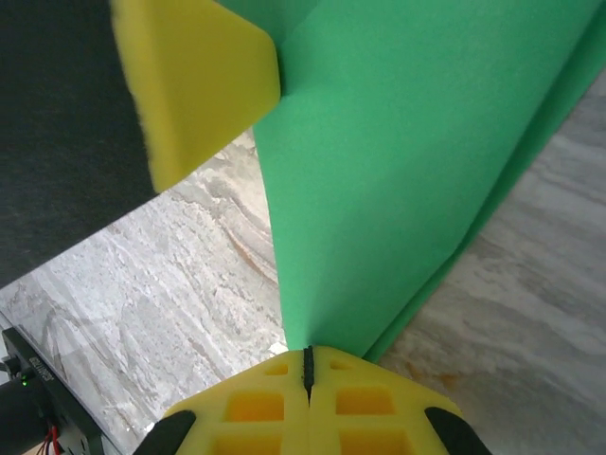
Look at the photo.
Operator: What is the depth value of the paper seen at (x=406, y=171)?
A: 155 mm B: 327 mm C: 73 mm
Robot: C
Operator: What is the depth value of the point at (x=471, y=247)?
A: 137 mm B: 70 mm
Robot: B
Operator: What is the depth value of the point at (x=347, y=263)?
A: 61 mm B: 87 mm
Robot: B
Operator: What is the depth value of the point at (x=336, y=289)?
A: 91 mm B: 47 mm C: 174 mm
Robot: A
Operator: What is the depth value of the point at (x=270, y=322)?
A: 327 mm B: 114 mm C: 193 mm
Robot: B
Operator: What is the depth value of the point at (x=511, y=411)?
A: 73 mm B: 35 mm
Robot: A
